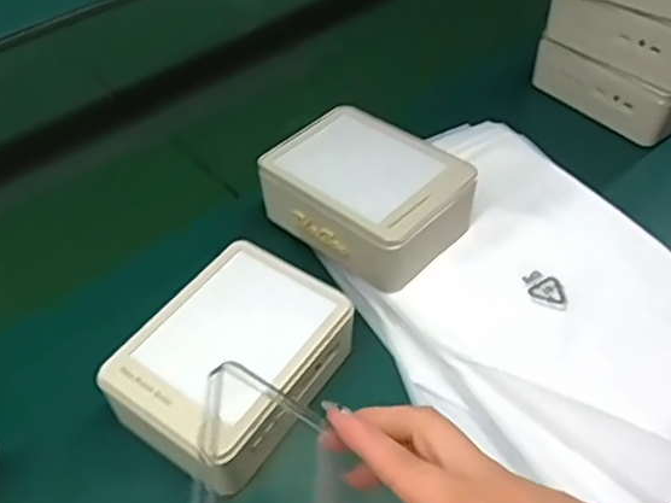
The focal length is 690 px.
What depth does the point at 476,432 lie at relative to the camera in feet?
1.47

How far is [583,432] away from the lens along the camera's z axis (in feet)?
1.41

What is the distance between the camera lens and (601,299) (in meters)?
0.49

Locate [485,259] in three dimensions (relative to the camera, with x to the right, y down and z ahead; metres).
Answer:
(0.114, 0.006, 0.529)

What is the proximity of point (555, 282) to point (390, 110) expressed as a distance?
363mm

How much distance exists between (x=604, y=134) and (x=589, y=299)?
21.8cm

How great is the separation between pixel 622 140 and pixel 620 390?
0.876 feet

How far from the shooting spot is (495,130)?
0.63 metres

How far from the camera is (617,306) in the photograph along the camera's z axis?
19.28 inches

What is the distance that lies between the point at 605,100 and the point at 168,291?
42.3 cm

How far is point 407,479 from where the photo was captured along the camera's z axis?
0.914 ft

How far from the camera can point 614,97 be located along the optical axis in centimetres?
62.6

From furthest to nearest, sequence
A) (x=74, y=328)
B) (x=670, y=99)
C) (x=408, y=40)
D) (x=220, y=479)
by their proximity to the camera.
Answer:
(x=408, y=40) → (x=670, y=99) → (x=74, y=328) → (x=220, y=479)

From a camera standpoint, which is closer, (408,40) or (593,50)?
(593,50)

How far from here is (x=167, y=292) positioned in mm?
532

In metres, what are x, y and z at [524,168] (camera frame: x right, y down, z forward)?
(0.158, -0.070, 0.583)

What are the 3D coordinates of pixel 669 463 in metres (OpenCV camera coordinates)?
(0.199, 0.126, 0.419)

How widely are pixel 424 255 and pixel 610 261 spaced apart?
13.8 centimetres

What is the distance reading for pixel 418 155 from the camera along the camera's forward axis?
52.6 cm

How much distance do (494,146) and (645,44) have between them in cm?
14.7

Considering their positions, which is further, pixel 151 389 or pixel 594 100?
pixel 594 100

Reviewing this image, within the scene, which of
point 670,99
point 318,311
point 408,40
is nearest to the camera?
point 318,311

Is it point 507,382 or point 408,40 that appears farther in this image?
point 408,40
